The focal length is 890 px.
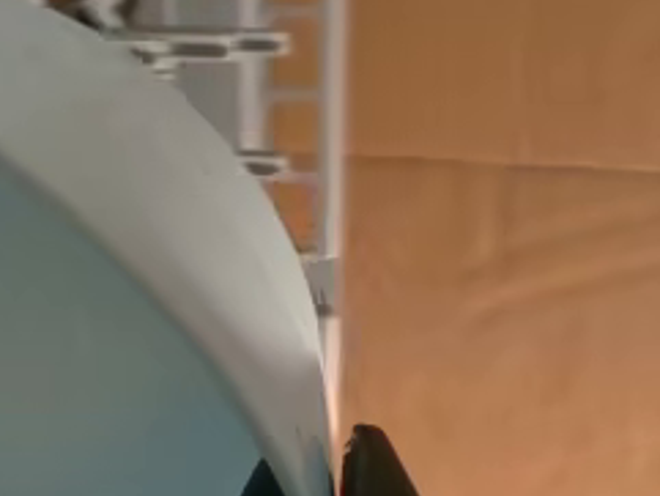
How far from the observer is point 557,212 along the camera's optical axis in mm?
572

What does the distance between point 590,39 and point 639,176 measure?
0.090 metres

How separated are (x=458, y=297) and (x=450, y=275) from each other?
0.052 feet

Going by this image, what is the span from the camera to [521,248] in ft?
1.915

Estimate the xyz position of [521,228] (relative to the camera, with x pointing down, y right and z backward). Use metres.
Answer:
(-0.013, 0.124, -0.581)

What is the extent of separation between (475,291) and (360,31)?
19.0cm

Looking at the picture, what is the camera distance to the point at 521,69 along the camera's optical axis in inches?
21.97

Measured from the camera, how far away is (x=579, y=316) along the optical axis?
58.2 cm

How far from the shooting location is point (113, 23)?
0.372 metres

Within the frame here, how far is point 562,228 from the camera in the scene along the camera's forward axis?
1.879ft

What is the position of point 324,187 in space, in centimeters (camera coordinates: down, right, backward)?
(-3.0, -0.3, -43.6)

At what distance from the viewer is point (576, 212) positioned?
0.568 meters

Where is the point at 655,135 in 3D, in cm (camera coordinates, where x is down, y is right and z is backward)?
(-6.9, 19.8, -54.2)

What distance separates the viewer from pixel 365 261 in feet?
2.031

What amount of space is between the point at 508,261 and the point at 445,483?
6.56 inches

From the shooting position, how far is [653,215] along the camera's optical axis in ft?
1.815
